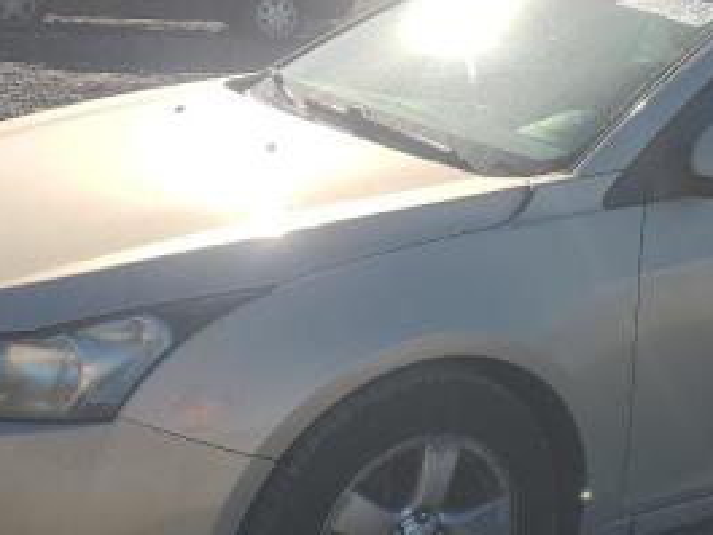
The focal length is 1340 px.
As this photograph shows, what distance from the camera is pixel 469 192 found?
2897mm

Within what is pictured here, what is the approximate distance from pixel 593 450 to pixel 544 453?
130 millimetres

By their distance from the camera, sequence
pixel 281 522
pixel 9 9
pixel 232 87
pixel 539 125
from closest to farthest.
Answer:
1. pixel 281 522
2. pixel 539 125
3. pixel 232 87
4. pixel 9 9

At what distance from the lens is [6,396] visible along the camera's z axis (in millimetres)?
2653

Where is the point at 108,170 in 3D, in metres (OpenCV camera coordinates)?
(-0.58, -0.23, 3.28)

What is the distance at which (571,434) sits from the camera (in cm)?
297

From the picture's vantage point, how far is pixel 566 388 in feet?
9.52

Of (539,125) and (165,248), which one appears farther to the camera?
(539,125)

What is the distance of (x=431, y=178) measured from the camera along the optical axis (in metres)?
3.00

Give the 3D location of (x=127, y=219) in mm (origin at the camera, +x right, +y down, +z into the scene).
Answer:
(-475, -102, 2923)

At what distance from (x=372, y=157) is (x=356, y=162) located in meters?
0.06

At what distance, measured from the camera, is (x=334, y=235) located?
2.74 metres

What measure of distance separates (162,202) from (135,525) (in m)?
0.74

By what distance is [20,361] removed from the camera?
265 centimetres

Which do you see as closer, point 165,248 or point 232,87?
point 165,248

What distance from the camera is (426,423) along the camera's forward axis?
2781 millimetres

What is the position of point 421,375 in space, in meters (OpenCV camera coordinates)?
(0.13, 0.22, 2.74)

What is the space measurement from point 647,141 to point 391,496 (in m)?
0.99

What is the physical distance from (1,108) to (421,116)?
22.4 ft

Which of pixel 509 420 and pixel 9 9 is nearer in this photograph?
pixel 509 420

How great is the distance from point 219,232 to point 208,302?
0.20 m

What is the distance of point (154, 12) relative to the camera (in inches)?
591

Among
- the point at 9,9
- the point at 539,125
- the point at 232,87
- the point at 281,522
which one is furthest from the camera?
the point at 9,9
